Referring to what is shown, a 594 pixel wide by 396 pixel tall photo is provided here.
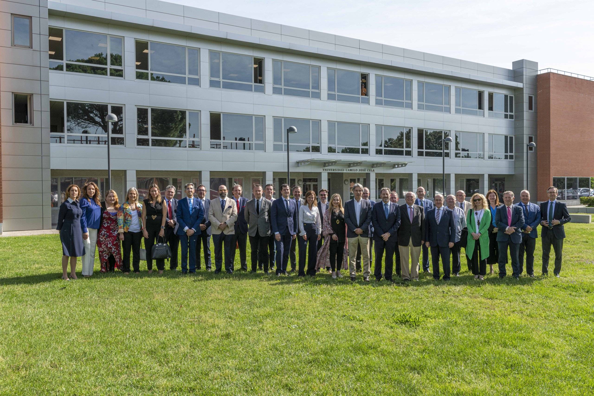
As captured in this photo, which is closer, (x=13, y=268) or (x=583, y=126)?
(x=13, y=268)

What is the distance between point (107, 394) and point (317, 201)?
637 centimetres

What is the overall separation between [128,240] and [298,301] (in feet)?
14.6

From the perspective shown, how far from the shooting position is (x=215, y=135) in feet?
76.0

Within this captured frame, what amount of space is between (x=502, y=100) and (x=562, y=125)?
599 cm

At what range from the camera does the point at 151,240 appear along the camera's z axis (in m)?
9.15

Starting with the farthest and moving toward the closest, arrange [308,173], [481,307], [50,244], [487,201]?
1. [308,173]
2. [50,244]
3. [487,201]
4. [481,307]

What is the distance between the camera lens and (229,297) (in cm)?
690

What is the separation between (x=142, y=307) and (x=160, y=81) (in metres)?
17.6

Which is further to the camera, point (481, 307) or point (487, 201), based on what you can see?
point (487, 201)

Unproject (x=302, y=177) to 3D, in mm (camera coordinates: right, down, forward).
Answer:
(375, -1333, 28156)

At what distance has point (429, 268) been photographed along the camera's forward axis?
9.92m

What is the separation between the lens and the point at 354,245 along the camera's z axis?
8.57m

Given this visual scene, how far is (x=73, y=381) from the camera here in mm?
3971

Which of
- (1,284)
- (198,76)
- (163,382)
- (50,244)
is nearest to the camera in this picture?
(163,382)

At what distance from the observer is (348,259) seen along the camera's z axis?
8.72 m

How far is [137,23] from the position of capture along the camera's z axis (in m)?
20.5

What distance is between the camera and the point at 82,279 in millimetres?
8273

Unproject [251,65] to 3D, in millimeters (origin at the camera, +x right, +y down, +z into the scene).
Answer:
(-2555, -7463, 24016)

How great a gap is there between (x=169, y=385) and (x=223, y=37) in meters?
21.5

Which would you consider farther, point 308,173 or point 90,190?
point 308,173

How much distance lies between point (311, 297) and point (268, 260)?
93.6 inches

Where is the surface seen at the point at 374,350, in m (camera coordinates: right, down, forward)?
(0.85, 1.67, 4.69)
